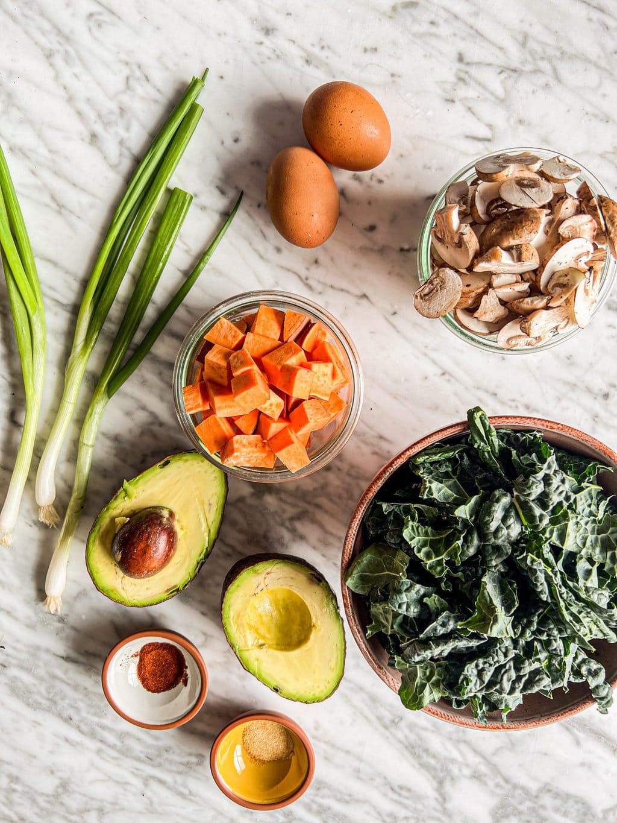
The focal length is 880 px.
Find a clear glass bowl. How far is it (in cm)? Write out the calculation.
Location: (319, 439)
Endpoints: (200, 318), (343, 444)
Span in the image = √((343 − 200)² + (444 − 318)²) = 191 px
Real span ≈ 10.6 cm
Depth = focal length × real span / span in the image = 880 × 10.6 / 191 = 48.8 cm
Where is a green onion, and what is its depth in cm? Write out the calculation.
Location: (114, 275)
Endpoints: (38, 515), (206, 71)
Span in the image = √((206 − 38)² + (515 − 71)²) = 475 px
Real span ≈ 27.0 cm
Depth = focal length × real span / span in the image = 880 × 27.0 / 475 = 50.0 cm
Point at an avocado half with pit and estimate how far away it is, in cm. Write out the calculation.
Location: (156, 531)
Endpoints: (105, 595), (211, 463)
Span in the image = √((211 − 105)² + (595 − 463)²) = 169 px
Real span ≈ 9.2 cm
Depth = focal length × real span / span in the image = 880 × 9.2 / 169 = 47.9 cm
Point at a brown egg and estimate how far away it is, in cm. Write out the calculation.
Location: (302, 196)
Endpoints: (290, 146), (313, 247)
Span in the image = √((313 − 290)² + (247 − 146)²) = 104 px
Real span ≈ 5.5 cm
Depth = focal length × real span / span in the image = 880 × 5.5 / 104 = 46.5 cm
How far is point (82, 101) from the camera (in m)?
0.501
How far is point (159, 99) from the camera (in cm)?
50.0
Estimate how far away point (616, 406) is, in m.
0.513
